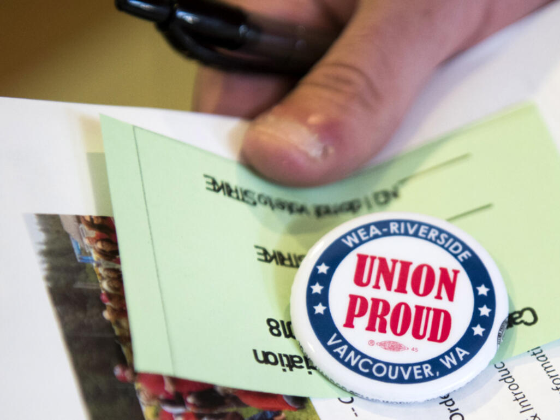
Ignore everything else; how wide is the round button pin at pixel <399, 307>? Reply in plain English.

To grasp the round button pin at pixel <399, 307>, the gripper must open about 5.4 centimeters.

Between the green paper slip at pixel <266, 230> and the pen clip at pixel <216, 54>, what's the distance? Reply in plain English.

Measured in 3D, the distance from the green paper slip at pixel <266, 230> to the pen clip at pixel <216, 54> is 6.1 centimeters.

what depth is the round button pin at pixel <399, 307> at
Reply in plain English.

In camera coordinates, the round button pin at pixel <399, 307> has a depth of 19.9 centimeters.

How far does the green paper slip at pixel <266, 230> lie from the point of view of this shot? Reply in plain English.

Along the camera's viewing axis, the green paper slip at pixel <266, 230> is 21.6 centimeters out.

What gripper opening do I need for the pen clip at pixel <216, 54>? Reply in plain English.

For the pen clip at pixel <216, 54>, the width is 0.6 centimeters.

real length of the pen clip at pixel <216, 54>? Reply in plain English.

A ruler laid along the pen clip at pixel <216, 54> would read about 4.3 centimeters.

